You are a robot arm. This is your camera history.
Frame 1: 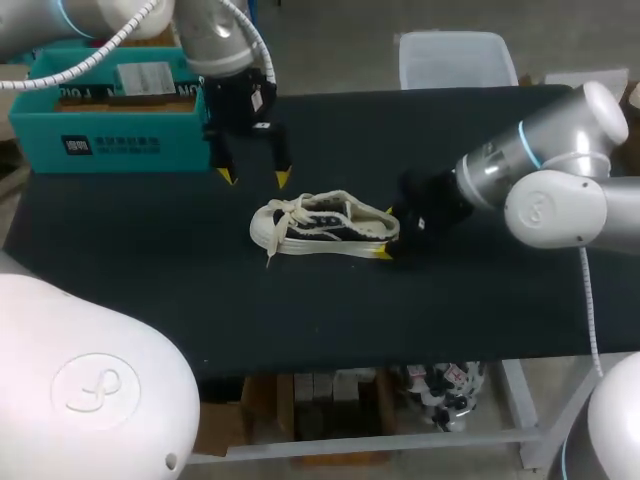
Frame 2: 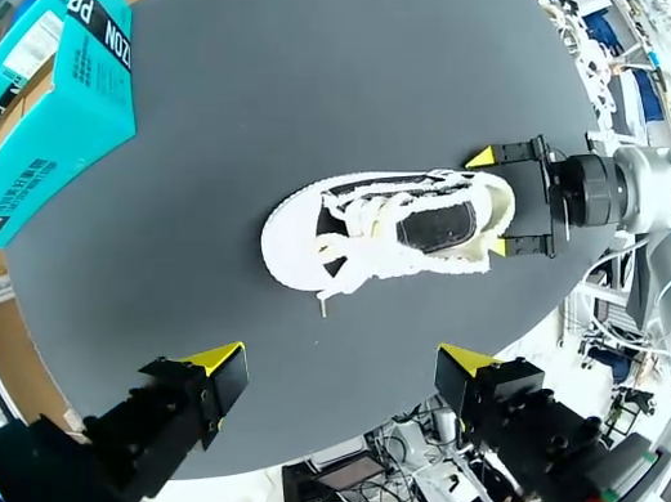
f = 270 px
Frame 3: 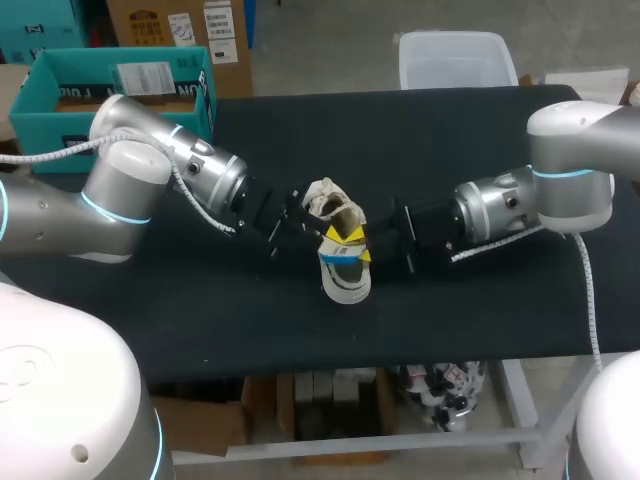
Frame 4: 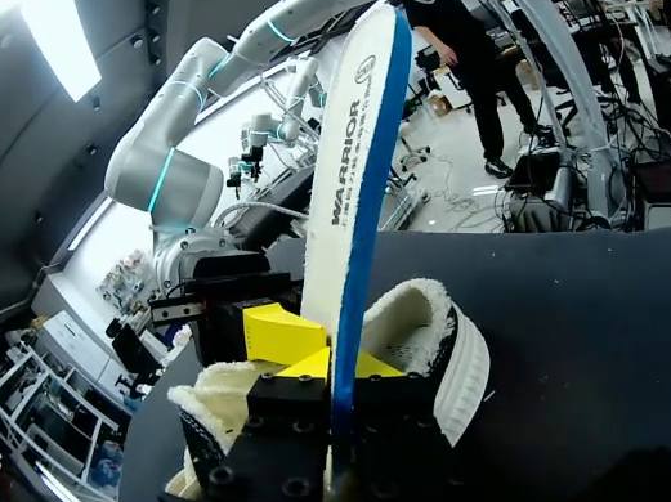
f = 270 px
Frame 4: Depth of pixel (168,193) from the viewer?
11.8 inches
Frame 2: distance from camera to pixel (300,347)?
10.9 inches
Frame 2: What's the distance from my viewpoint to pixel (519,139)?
11.8 inches
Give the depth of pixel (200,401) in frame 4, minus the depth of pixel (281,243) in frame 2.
-5.1 inches
